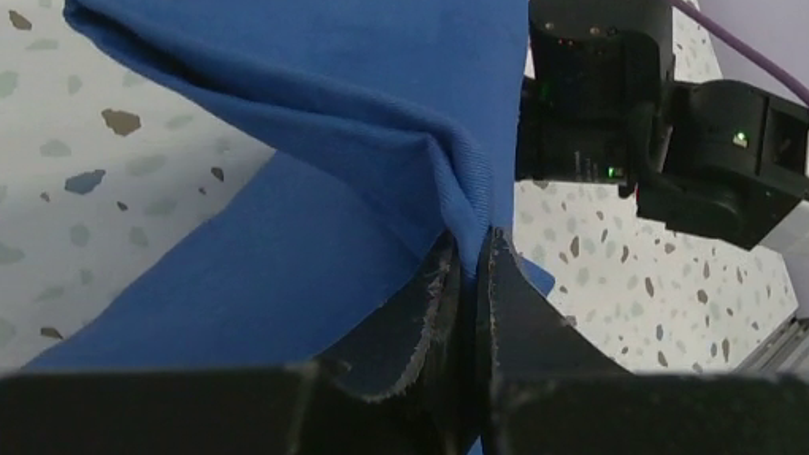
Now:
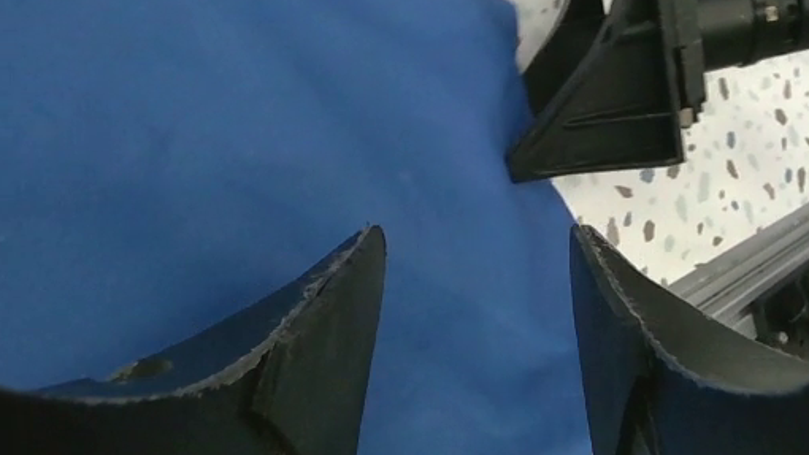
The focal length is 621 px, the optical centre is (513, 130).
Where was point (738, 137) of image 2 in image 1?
[665, 327]
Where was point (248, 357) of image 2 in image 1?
on the gripper
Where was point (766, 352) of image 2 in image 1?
on the gripper
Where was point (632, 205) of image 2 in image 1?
hidden
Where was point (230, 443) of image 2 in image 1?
on the gripper
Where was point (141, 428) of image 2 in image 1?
on the gripper
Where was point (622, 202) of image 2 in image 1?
hidden
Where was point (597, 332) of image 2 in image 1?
on the gripper
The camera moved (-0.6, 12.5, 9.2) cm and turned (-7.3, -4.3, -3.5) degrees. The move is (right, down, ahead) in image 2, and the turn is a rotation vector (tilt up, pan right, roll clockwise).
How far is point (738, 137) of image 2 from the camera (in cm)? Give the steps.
Same point in image 1: (665, 327)
Lens distortion: small
Corrected for the turn = (665, 327) rotated by (7.3, 4.3, 3.5) degrees = (700, 256)
Shift in y = 256 − 137 = 119 px
Pixels from centre = 256 − 130 = 126 px
Depth = (focal length × move down − pixels from centre × move ahead) / shift = (621 × 12.5 − 126 × 9.2) / 119 = (7762.5 − 1159.2) / 119 = 6603.3 / 119 = 55.5 cm
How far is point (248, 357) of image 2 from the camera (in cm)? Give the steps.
Same point in image 1: it moves with the camera, so can't triangulate
Depth by eye ≈ 7.4 cm
